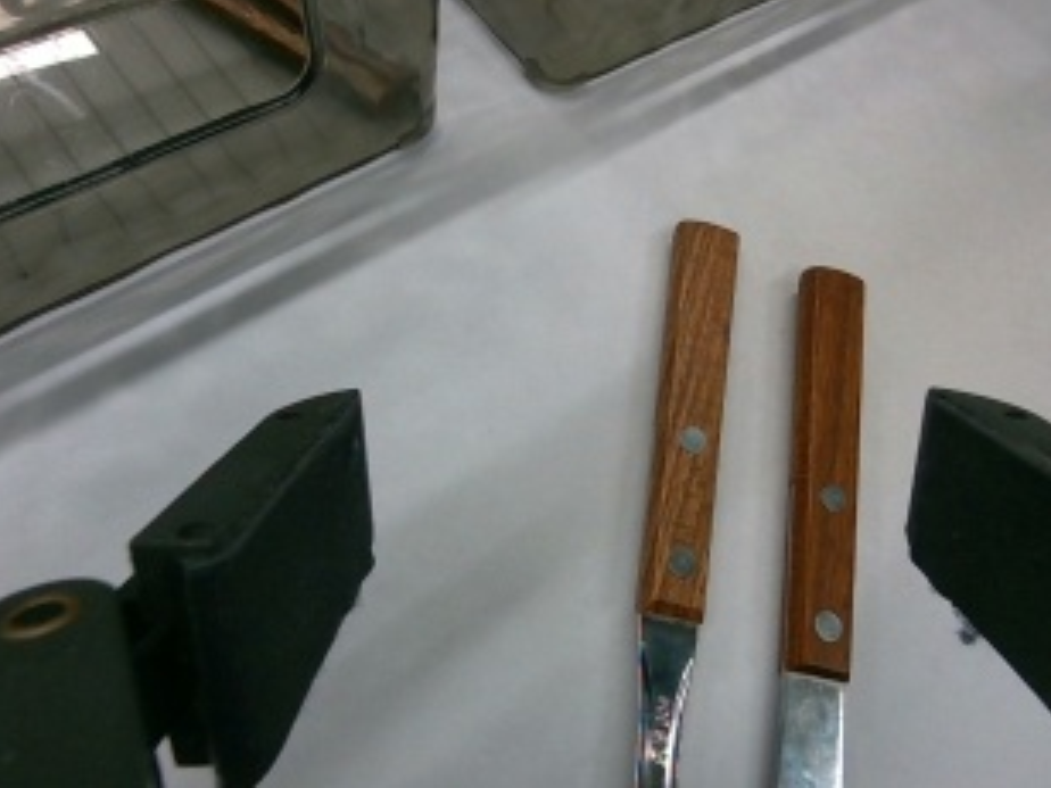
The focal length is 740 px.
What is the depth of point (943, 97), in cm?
24.3
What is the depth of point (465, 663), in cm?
14.2
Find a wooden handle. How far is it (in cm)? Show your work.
Position in the image: (708, 243)
Endpoints: (655, 418), (716, 424)
Size in the image = sqrt((716 - 655)**2 + (424 - 418)**2) = 61 px
Real size ~ 1.4 cm
Distance = focal length * real size / size in the image = 740 * 1.4 / 61 = 17.0 cm
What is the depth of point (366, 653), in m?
0.14
